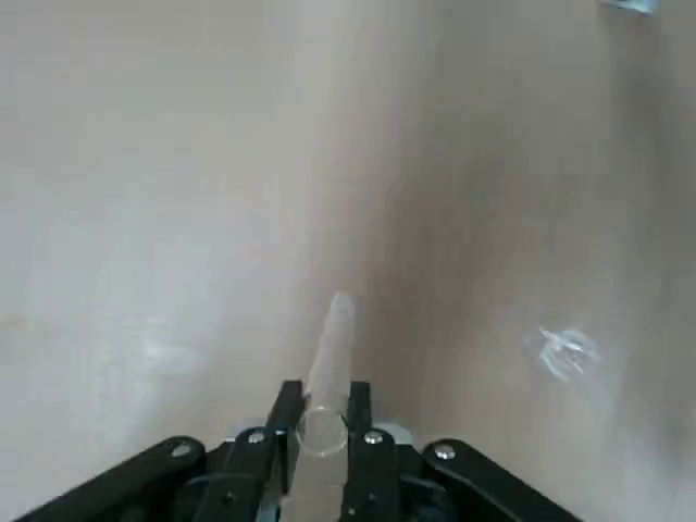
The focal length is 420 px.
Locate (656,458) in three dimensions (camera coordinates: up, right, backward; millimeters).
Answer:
(-220, 351, -480)

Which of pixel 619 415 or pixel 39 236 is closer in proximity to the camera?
pixel 39 236

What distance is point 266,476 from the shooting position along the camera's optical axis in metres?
0.098

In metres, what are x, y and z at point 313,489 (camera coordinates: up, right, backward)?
(-0.086, -0.014, -0.163)

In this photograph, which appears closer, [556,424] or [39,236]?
[39,236]

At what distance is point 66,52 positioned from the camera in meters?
0.428

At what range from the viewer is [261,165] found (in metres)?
0.442

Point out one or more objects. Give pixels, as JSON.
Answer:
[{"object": "thin clear test tube", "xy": [330, 348]}]

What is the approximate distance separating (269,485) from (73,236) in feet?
1.469

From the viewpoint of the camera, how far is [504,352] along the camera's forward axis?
0.466 metres

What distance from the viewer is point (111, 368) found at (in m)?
0.461

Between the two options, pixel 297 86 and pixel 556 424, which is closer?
pixel 297 86

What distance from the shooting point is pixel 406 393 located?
46.8 cm

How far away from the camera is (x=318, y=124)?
1.439 ft

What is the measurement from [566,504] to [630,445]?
0.328ft

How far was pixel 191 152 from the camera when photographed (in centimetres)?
43.9

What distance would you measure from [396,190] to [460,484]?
0.378 m

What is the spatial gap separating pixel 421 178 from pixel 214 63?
0.244 metres
